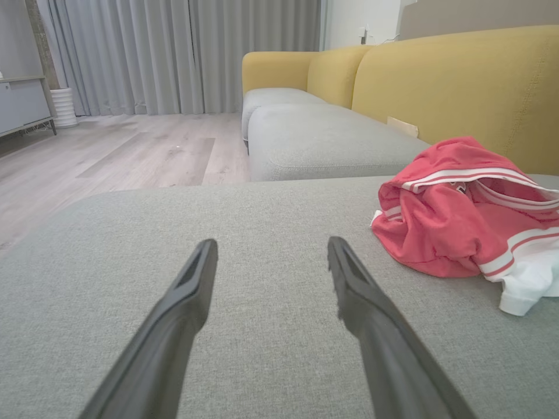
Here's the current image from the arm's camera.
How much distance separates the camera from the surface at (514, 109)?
around 701 mm
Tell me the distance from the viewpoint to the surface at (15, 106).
around 2055 mm
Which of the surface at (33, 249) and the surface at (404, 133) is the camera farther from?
the surface at (404, 133)
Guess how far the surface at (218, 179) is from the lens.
around 1602 mm
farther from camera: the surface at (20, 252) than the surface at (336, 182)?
no
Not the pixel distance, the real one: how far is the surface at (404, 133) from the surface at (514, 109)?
around 388 mm
